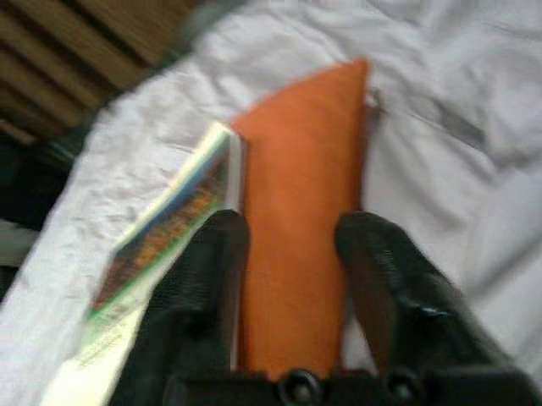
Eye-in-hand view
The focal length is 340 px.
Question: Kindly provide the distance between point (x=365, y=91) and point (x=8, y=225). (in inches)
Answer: 40.4 in

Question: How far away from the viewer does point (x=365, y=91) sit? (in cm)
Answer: 31.4 cm

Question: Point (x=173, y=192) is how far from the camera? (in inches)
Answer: 11.8 in

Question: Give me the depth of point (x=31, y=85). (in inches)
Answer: 36.4 in

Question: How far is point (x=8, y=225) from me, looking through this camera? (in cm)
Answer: 93.3 cm

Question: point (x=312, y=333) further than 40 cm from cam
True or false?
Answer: false

